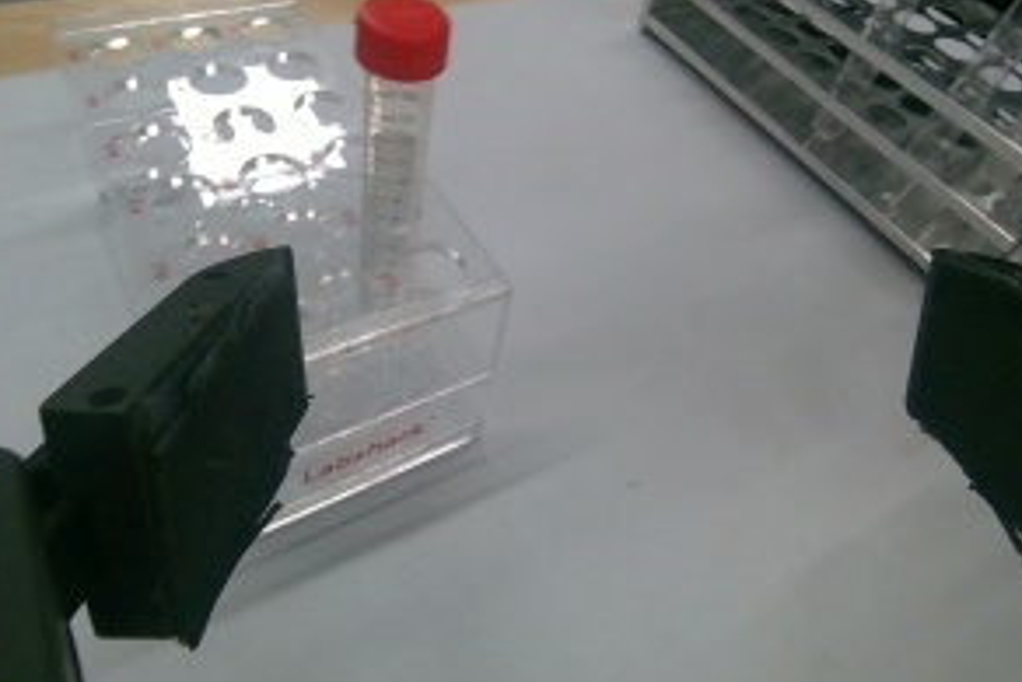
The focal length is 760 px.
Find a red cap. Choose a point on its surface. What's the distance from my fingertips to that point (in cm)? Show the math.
Where the fingertips would meet: pixel (596, 290), depth ≈ 11.2 cm
Red cap: pixel (400, 22), depth ≈ 16.4 cm
Ahead = object depth − fingertip depth = 16.4 − 11.2 = 5.2 cm
Right of the fingertips ≈ -3.8 cm
Down from the fingertips ≈ -5.7 cm
Straight-line distance = √(ahead² + right² + down²) = √(5.2² + (-3.8)² + (-5.7)²) = 8.6 cm
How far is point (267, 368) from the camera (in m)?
0.084
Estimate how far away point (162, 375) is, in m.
0.067
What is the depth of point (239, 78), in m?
0.236
